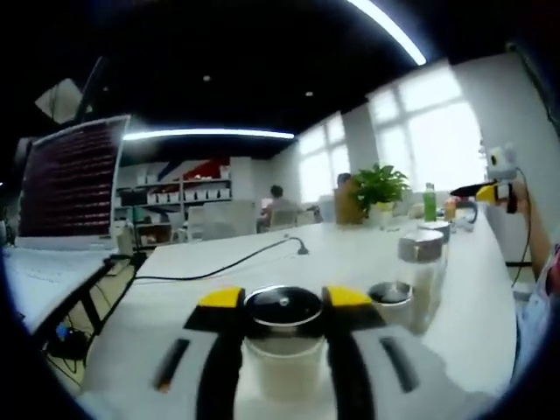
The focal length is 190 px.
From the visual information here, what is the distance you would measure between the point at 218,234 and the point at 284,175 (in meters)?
4.04

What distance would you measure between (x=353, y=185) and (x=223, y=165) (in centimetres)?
466.5

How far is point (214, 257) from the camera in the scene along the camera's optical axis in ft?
2.03

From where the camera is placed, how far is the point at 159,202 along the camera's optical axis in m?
4.10

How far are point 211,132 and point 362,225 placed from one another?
3.41 meters

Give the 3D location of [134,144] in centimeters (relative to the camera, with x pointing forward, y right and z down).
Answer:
(340.0, -402.0, -167.1)

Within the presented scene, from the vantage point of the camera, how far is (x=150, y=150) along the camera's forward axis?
13.126ft

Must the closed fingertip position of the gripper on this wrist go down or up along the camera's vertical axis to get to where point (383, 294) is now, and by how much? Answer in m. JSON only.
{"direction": "down", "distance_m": 0.021}

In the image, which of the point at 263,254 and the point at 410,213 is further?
the point at 410,213

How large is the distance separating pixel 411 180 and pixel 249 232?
228.7 cm

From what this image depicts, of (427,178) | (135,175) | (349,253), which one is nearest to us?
(349,253)

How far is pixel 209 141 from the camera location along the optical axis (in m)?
4.66

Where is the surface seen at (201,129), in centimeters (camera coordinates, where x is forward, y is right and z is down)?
(314.9, -167.5, -155.4)

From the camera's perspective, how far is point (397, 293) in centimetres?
11.6

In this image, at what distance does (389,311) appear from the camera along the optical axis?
103 millimetres

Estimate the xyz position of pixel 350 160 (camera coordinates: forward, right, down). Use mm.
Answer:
(3145, 1198, -868)

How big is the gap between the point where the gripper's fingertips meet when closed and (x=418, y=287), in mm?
150

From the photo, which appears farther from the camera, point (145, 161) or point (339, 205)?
point (145, 161)

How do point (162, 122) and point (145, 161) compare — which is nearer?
point (162, 122)

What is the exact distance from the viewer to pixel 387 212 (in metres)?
0.89

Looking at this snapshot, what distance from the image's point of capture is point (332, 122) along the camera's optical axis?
11.329ft

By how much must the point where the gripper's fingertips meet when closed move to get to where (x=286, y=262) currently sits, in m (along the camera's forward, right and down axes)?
(0.392, 0.006, 0.111)

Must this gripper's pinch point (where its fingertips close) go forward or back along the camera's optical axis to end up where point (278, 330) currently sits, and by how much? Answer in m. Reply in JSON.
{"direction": "back", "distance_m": 0.045}

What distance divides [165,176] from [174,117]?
81.74 inches

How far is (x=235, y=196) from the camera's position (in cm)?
513.4

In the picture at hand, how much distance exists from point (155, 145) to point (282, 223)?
417.0cm

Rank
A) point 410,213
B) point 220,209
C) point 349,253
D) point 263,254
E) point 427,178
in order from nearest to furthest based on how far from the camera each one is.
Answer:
point 349,253 → point 263,254 → point 410,213 → point 220,209 → point 427,178
